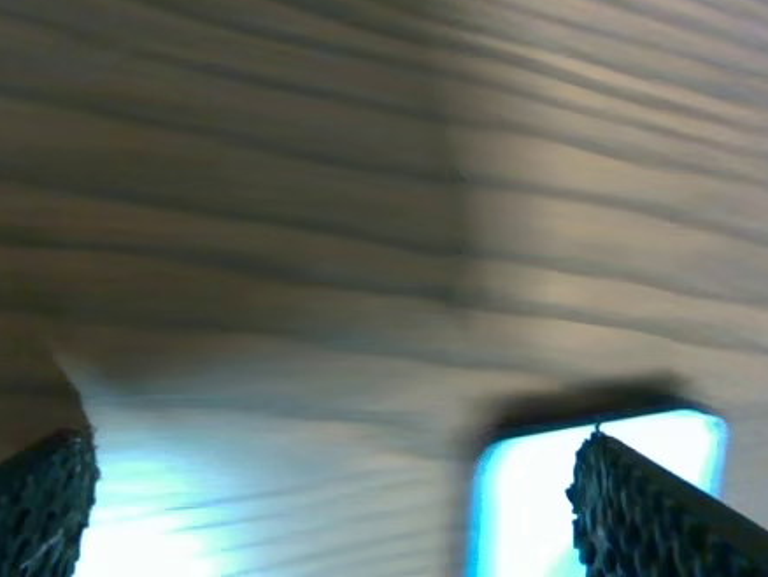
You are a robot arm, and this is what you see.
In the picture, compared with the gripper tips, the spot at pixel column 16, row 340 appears higher.
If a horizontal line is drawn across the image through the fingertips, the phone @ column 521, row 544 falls below it.
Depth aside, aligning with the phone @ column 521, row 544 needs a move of 46 mm to the right and 52 mm down.
